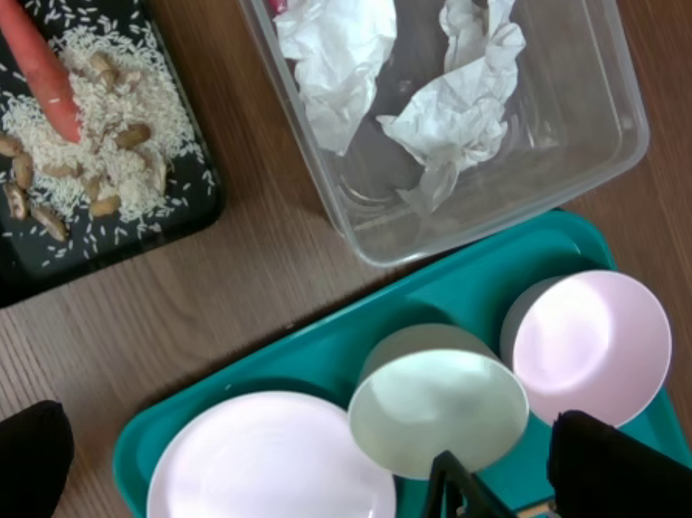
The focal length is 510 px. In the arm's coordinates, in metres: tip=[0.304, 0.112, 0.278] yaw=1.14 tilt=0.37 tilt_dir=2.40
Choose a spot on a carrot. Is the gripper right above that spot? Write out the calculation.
Carrot: pixel (42, 70)
Where the gripper would land: (266, 257)
Gap right in the image ~ -0.145 m
Gap up in the image ~ 0.124 m
Image right, in the arm's axes = (cos(yaw), sin(yaw)) = (cos(1.14), sin(1.14)) = (0.418, 0.909)
Image up, in the arm's axes = (-sin(yaw), cos(yaw)) = (-0.909, 0.418)
Move = gap right * image right + gap up * image up = -0.145 * (0.418, 0.909) + 0.124 * (-0.909, 0.418) = (-0.173, -0.080) m
Target = tip + move = (0.304, 0.112) + (-0.173, -0.080) = (0.131, 0.032) m
Distance to move = sqrt((-0.173)**2 + (-0.080)**2) = 0.191 m
Lined up (within 0.02 m)? 0.191 >= 0.02, so no
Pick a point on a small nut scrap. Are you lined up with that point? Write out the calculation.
Small nut scrap: pixel (2, 143)
Where the gripper would land: (266, 257)
Gap right in the image ~ -0.181 m
Gap up in the image ~ 0.080 m
Image right, in the arm's axes = (cos(yaw), sin(yaw)) = (cos(1.14), sin(1.14)) = (0.418, 0.909)
Image up, in the arm's axes = (-sin(yaw), cos(yaw)) = (-0.909, 0.418)
Move = gap right * image right + gap up * image up = -0.181 * (0.418, 0.909) + 0.080 * (-0.909, 0.418) = (-0.148, -0.131) m
Target = tip + move = (0.304, 0.112) + (-0.148, -0.131) = (0.156, -0.019) m
Distance to move = sqrt((-0.148)**2 + (-0.131)**2) = 0.198 m
Lined up (within 0.02 m)? 0.198 >= 0.02, so no
